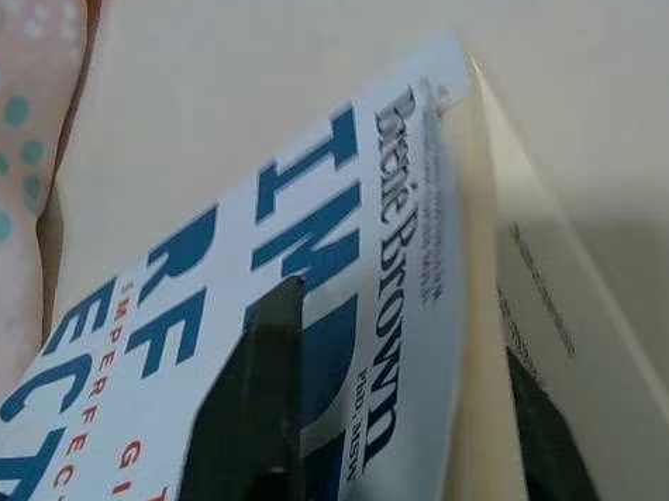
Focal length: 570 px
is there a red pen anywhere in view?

No, there's no red pen in view.

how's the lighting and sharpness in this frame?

It's dim and a bit soft, though the large lettering is still readable.

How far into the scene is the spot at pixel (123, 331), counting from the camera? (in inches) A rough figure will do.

8

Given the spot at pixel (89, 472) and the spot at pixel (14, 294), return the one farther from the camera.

spot at pixel (14, 294)

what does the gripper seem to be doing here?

gripping or picking up a book

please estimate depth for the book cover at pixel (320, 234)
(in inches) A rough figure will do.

6

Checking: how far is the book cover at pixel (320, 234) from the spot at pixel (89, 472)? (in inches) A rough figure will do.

3

